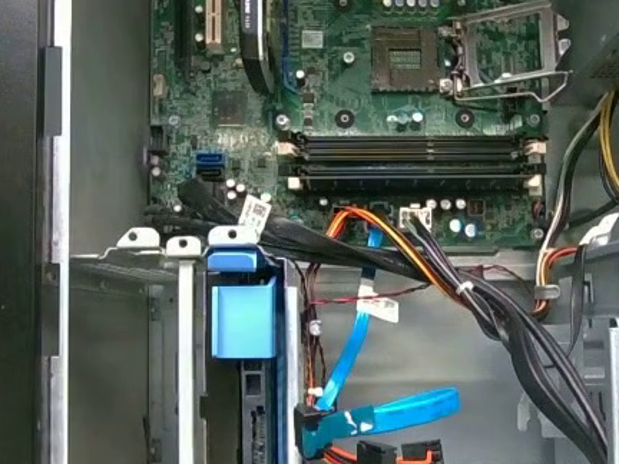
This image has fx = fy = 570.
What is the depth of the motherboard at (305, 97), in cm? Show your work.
Physical size ≈ 23.9 cm
Edge pixels: (152, 97), (545, 97)
Apparent size = 545 - 152 = 393 px
Distance = focal length * physical size / apparent size = 570 * 23.9 / 393 = 34.7 cm
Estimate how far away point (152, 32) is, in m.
0.352
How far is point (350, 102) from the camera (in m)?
0.353
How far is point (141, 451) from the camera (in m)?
0.330
